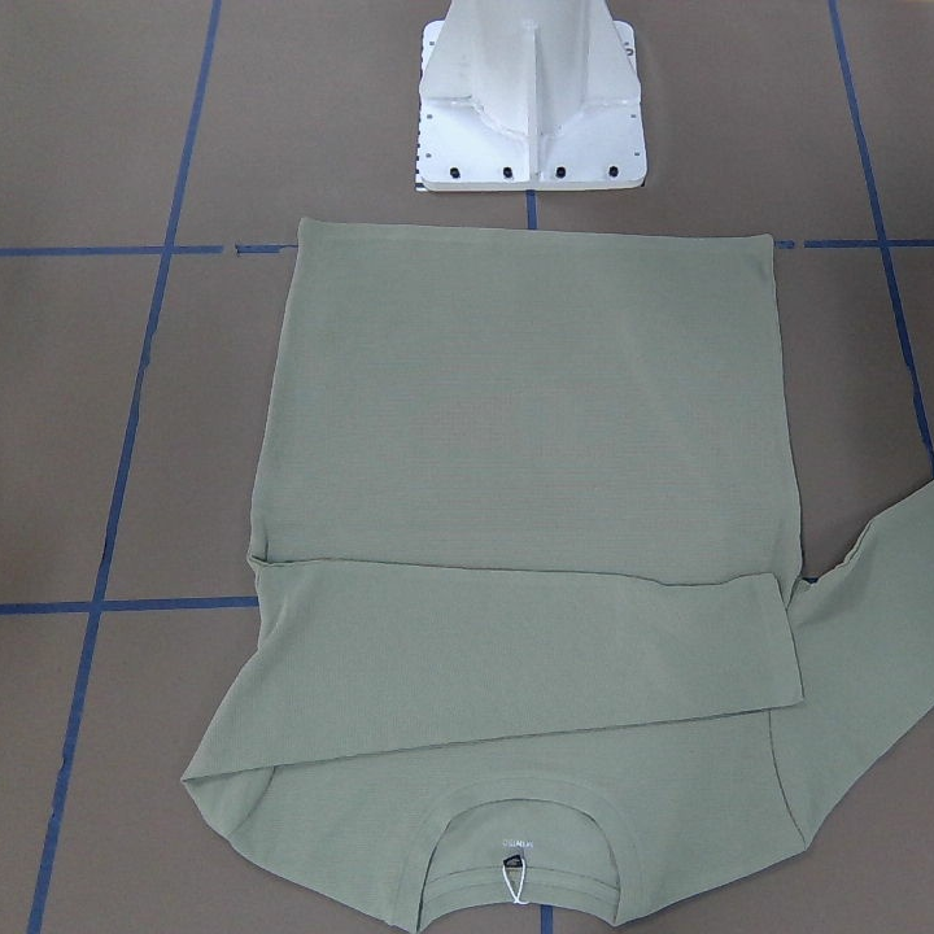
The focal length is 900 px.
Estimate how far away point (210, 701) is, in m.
0.777
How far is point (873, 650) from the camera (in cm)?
82.1
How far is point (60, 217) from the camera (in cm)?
98.5
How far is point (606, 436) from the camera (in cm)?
90.0
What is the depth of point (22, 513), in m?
0.844
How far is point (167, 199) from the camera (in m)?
1.009
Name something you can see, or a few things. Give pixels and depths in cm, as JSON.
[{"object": "green long-sleeve shirt", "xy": [544, 644], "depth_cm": 80.8}]
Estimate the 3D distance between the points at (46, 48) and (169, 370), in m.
0.497
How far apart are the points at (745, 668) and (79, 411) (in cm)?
69.4
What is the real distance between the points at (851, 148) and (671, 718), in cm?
71.5
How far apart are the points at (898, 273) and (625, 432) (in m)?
0.375
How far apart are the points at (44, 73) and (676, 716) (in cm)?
104.7
